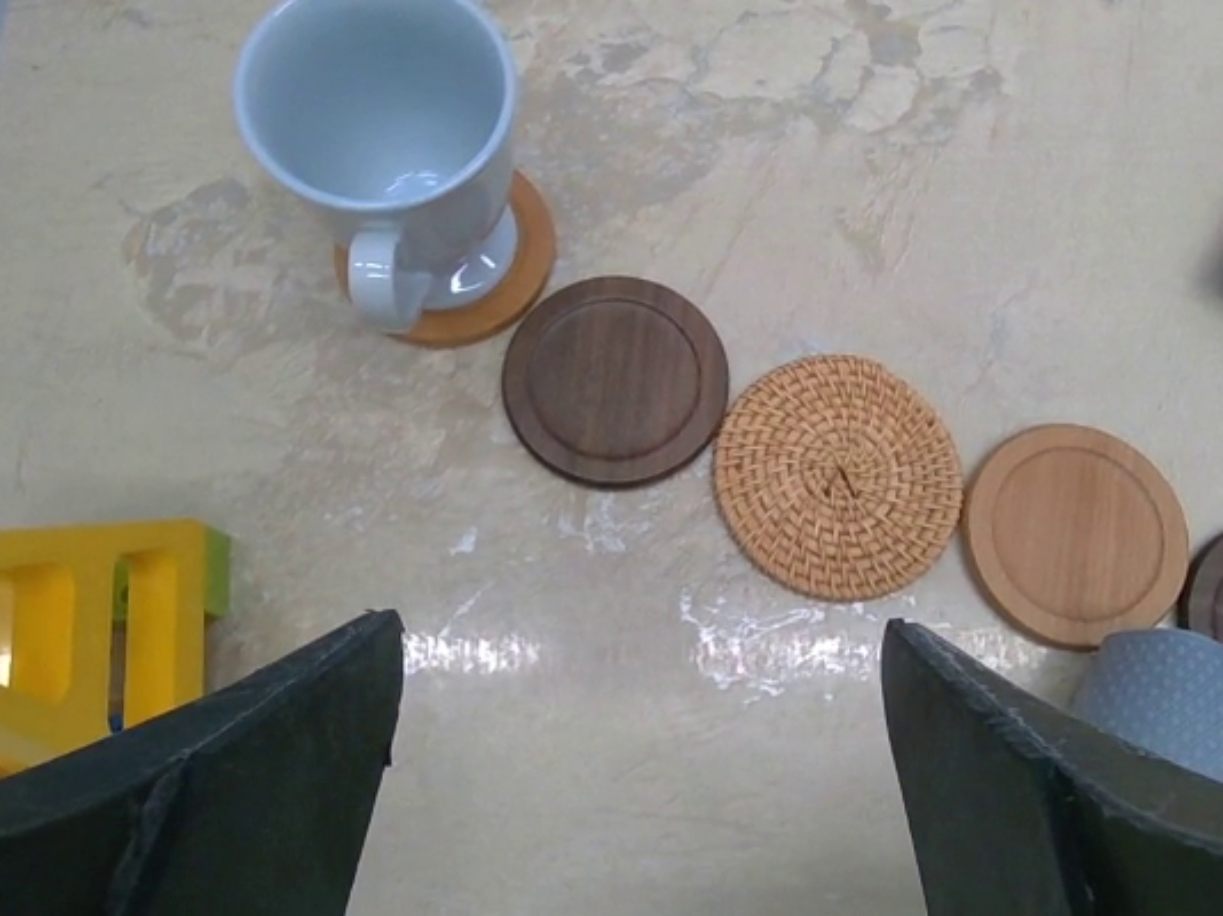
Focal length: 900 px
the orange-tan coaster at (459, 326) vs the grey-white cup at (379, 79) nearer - the grey-white cup
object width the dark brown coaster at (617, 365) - 8.8 cm
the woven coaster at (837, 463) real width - 9.9 cm
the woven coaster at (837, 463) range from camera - 35.0 cm
